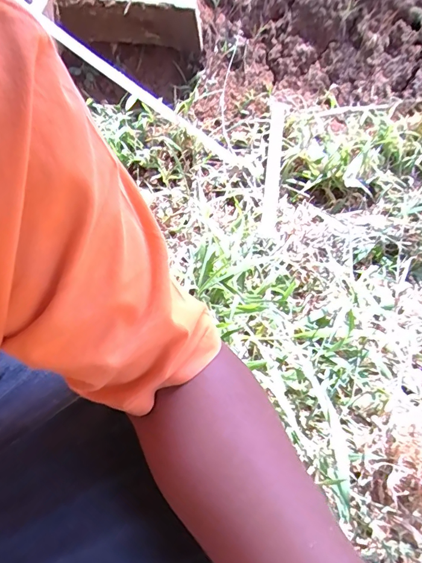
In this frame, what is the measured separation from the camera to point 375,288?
30.43 inches

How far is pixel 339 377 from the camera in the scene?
597 mm

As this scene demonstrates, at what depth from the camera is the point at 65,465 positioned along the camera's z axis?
0.936ft

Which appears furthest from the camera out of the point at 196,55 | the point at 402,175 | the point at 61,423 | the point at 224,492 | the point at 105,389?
the point at 196,55

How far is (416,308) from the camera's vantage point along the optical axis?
746 millimetres

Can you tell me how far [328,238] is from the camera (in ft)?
2.497

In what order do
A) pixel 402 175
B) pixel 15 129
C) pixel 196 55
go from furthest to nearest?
pixel 196 55
pixel 402 175
pixel 15 129

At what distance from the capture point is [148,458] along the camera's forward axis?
0.280 m

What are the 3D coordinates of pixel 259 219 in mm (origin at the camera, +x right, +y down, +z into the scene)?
(102, -131, 859)

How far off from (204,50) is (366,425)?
42.84 inches

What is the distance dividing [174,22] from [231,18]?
0.184 meters

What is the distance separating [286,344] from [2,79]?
554 mm

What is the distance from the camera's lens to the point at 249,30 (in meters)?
1.201

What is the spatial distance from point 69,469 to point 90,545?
0.164 ft

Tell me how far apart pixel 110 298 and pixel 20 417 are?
16.7cm

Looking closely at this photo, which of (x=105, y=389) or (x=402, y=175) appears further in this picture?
(x=402, y=175)

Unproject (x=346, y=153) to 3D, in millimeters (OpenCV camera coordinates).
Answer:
(302, -286, 916)

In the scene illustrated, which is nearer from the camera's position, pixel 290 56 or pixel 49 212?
pixel 49 212

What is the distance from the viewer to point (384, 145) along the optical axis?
3.146 feet

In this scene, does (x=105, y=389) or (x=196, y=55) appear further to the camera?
(x=196, y=55)

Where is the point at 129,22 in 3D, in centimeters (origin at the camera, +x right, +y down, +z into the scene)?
(-21.9, -69.6, 110.0)

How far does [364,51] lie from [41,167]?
1.259 meters

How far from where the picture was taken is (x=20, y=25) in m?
0.160
